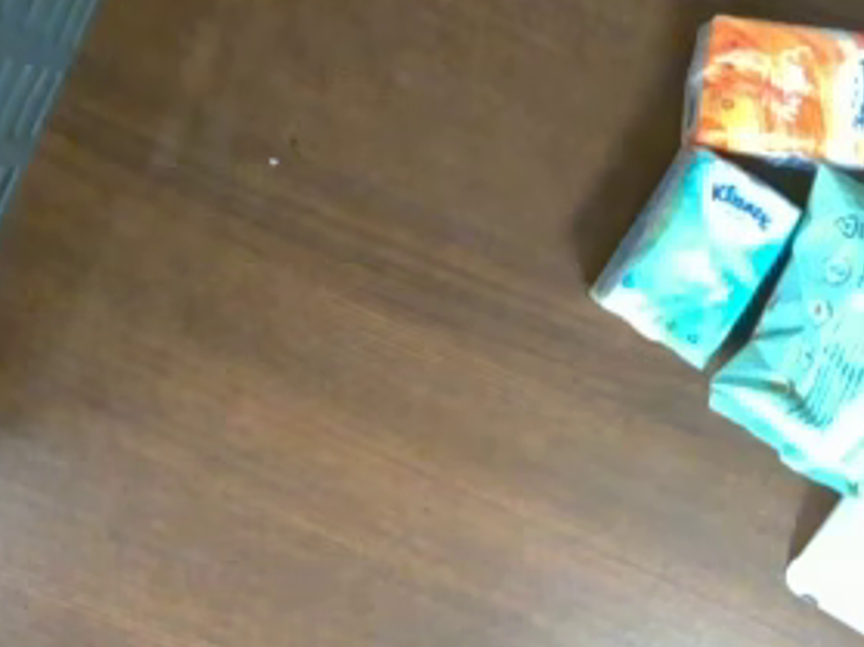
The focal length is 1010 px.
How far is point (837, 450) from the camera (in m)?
0.388
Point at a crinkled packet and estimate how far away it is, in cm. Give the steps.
Position in the image: (704, 246)
Endpoints: (645, 335), (749, 177)
Span in pixels = sqrt((749 - 645)^2 + (335 - 177)^2) = 189 px
True span ≈ 7.3 cm
Distance = focal length * true span / span in pixels = 1010 * 7.3 / 189 = 39.0 cm
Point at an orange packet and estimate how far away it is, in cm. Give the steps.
Position in the image: (785, 85)
Endpoints: (777, 158), (796, 26)
Span in pixels = sqrt((796 - 777)^2 + (158 - 26)^2) = 133 px
True span ≈ 5.2 cm
Distance = focal length * true span / span in pixels = 1010 * 5.2 / 133 = 39.5 cm
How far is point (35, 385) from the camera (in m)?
0.418
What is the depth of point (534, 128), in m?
0.420
